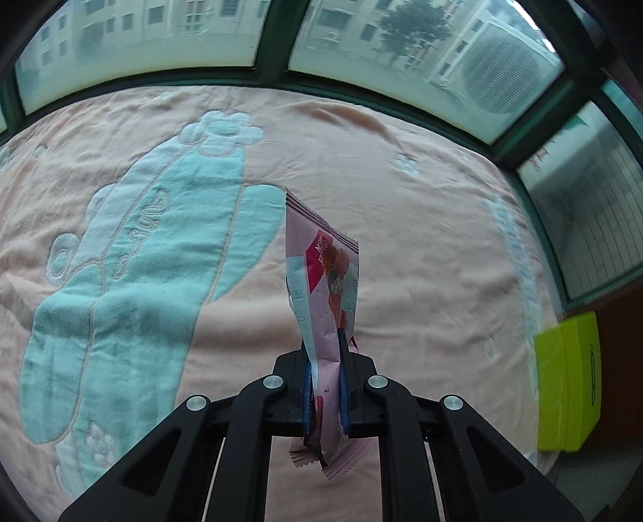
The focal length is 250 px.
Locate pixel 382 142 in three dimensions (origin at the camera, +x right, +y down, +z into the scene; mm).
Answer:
(92, -195, 324)

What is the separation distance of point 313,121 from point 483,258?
0.30 m

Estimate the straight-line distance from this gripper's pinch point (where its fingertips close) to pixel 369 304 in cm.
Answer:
9.1

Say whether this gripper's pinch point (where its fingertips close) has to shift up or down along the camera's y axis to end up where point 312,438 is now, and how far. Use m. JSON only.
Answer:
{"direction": "down", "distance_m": 0.031}

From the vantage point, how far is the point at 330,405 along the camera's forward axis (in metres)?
0.09

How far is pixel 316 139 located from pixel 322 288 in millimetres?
252

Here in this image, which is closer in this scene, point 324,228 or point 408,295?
point 324,228

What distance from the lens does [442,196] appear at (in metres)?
0.32

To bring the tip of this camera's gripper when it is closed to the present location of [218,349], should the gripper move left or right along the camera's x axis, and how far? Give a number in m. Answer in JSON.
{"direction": "left", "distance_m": 0.072}

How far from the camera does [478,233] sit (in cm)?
31.3

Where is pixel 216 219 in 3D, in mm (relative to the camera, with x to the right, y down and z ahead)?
(-90, -47, 198)

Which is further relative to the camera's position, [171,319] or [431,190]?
[431,190]

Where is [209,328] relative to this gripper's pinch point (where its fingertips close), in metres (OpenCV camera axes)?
(-0.079, 0.004, 0.031)

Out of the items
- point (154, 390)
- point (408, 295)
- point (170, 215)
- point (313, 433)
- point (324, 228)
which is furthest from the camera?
point (408, 295)

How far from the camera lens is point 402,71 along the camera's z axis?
13.03 inches

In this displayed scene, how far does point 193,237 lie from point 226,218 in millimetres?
34

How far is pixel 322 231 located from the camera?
0.346 feet

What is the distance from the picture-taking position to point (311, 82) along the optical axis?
1.085ft

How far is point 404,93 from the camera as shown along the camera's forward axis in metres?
0.38

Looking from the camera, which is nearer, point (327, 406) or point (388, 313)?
point (327, 406)

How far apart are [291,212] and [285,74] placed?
384mm

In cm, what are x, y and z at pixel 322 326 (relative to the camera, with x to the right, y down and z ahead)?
(0.1, 2.1, 9.6)

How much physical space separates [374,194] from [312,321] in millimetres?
216

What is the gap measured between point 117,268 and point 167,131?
0.18 meters

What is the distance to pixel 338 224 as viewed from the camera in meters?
0.23

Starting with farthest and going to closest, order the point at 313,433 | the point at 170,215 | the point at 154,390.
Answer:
the point at 170,215 → the point at 154,390 → the point at 313,433

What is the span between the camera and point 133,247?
16.4 centimetres
